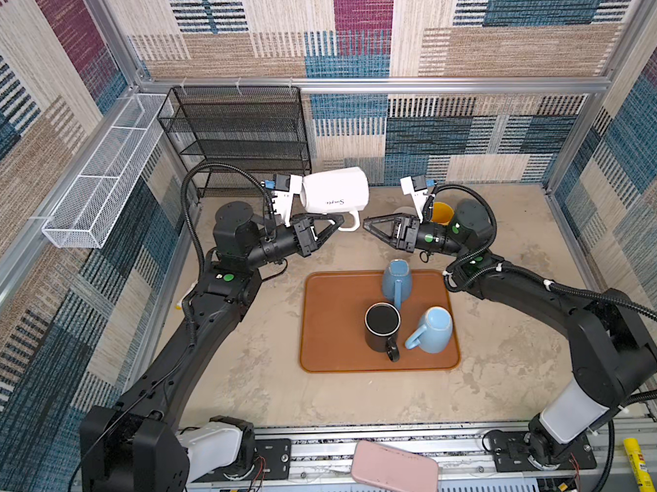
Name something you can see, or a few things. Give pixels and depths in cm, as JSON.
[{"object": "blue patterned mug", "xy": [397, 283], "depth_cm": 91.1}, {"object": "pink pouch", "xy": [380, 466], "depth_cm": 72.3}, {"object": "black mesh shelf rack", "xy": [199, 122], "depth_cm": 106.7}]
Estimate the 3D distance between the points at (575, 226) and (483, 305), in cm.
45.0
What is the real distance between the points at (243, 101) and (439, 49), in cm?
53.3
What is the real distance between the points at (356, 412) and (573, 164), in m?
0.960
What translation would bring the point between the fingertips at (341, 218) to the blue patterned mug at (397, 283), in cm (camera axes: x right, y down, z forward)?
12.9, 15.6, 21.0
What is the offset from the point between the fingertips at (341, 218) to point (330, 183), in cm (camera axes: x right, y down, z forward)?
-1.8, -6.4, -2.6
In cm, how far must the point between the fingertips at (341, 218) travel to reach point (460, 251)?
22.7
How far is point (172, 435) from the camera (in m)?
0.409
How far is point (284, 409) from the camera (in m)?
0.815
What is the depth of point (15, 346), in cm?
61.7
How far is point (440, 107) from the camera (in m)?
1.055
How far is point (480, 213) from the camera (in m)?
0.644
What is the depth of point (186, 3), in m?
0.817
